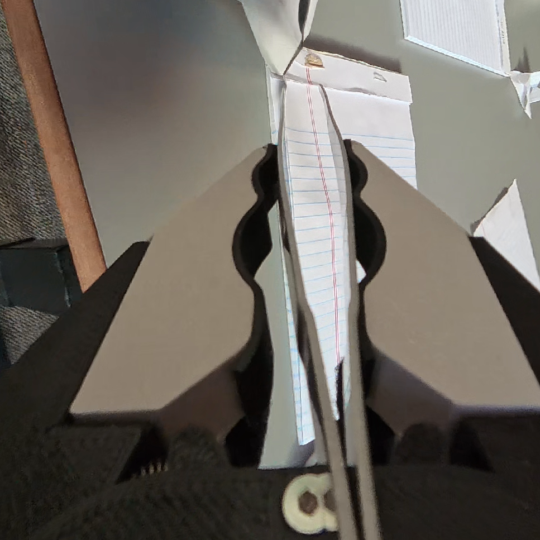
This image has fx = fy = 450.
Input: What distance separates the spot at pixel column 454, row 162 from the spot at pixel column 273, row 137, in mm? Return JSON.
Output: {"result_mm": 197}
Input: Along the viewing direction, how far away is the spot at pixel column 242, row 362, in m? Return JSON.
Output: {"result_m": 0.075}
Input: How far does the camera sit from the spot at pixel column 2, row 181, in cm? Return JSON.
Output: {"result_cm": 107.0}
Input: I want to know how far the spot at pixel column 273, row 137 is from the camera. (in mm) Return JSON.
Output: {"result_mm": 221}
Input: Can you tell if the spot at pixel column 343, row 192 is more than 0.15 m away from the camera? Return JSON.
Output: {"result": true}
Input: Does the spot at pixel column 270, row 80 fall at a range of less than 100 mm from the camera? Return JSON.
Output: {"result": false}
